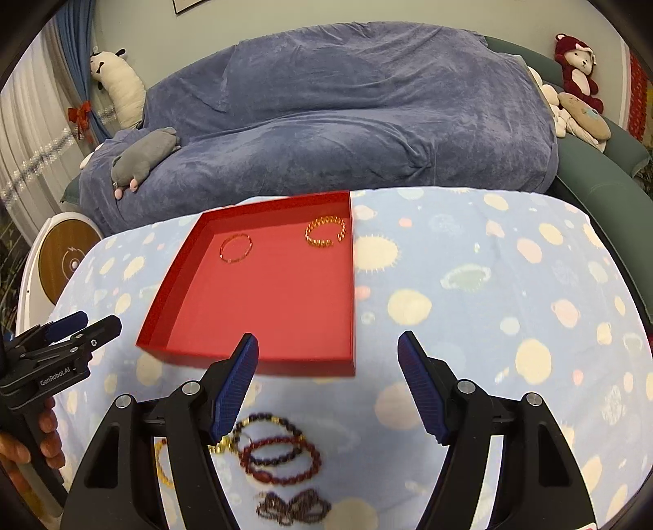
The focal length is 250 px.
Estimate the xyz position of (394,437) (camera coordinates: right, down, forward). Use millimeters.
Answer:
(56, 138, 177)

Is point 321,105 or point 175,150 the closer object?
point 321,105

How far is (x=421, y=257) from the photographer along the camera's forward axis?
30.2cm

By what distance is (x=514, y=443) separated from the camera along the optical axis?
0.051 m

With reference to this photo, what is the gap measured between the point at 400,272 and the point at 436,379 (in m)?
0.221

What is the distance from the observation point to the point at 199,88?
1.007 metres

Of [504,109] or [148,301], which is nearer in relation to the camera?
[148,301]

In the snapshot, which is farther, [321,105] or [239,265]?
[321,105]

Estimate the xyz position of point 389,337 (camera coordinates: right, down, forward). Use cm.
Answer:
(6.1, 6.3, 24.0)

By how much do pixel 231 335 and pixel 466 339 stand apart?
25.3cm

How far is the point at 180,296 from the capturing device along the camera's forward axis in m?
0.309

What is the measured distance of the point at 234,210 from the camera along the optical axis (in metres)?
0.367

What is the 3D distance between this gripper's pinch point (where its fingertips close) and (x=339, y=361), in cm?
6.5

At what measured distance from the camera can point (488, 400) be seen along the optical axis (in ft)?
0.209

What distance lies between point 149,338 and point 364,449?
26.0 centimetres

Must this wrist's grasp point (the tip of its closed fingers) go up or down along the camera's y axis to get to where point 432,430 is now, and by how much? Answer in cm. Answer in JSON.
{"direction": "down", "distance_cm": 1.7}

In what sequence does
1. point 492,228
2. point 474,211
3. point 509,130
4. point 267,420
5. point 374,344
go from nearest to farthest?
point 267,420, point 374,344, point 492,228, point 474,211, point 509,130

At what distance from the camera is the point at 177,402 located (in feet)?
0.210

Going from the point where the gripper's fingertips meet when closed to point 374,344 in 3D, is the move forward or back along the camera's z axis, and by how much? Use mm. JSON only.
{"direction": "forward", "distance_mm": 109}

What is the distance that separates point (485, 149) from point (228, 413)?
0.965 metres

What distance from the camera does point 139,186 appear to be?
2.821 ft

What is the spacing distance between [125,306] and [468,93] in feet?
4.362

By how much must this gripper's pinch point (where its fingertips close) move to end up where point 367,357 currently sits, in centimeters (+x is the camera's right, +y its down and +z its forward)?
(3.6, 4.3, 10.2)

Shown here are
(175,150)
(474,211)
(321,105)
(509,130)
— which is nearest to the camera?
(474,211)

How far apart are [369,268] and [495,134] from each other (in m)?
0.837

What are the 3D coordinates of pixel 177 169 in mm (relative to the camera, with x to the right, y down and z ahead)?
(-623, -435, 846)

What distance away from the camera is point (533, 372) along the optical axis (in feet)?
0.584
